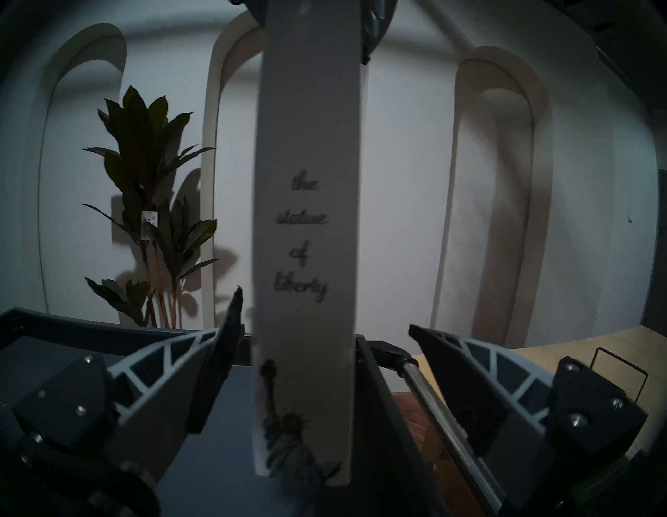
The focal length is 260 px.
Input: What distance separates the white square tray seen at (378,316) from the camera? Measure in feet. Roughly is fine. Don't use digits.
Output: can't see any white square tray
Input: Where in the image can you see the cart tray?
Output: (108,327)
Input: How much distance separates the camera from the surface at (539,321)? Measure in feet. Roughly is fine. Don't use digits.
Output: five feet
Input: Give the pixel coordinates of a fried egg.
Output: not in view
